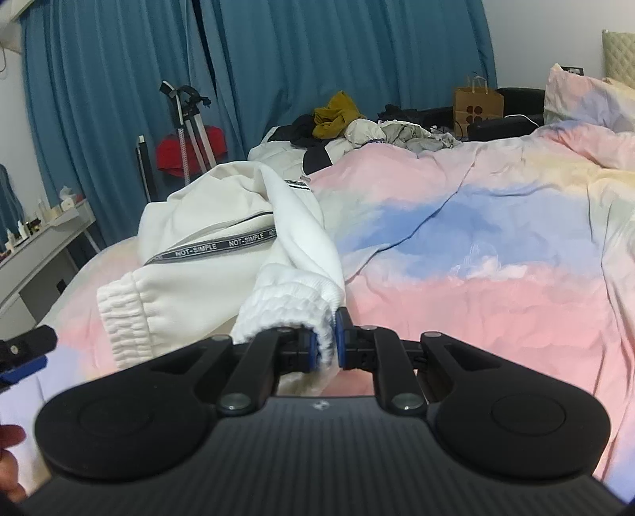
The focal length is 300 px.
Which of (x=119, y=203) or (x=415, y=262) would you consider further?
(x=119, y=203)

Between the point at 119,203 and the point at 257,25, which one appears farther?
the point at 119,203

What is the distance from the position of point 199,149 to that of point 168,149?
8.00 inches

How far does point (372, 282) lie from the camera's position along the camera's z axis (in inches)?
14.17

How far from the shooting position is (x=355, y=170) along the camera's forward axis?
0.628m

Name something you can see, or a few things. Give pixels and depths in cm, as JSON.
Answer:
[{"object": "brown paper bag", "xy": [478, 104], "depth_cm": 136.5}]

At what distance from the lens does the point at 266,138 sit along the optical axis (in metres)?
1.517

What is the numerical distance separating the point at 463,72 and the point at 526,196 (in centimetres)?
160.3

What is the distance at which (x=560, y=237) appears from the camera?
334 mm

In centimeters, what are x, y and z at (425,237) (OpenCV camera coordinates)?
(15.2, -1.8, 42.3)

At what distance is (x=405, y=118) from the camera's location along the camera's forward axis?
1331 millimetres

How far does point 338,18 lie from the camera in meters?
1.310

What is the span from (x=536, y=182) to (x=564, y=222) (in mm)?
137

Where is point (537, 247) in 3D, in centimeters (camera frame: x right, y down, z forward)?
(30.2, -0.4, 33.6)

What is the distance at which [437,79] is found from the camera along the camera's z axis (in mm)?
1521

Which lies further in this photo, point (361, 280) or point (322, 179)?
point (322, 179)

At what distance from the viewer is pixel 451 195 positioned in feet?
1.643

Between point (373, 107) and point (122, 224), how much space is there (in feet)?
5.741
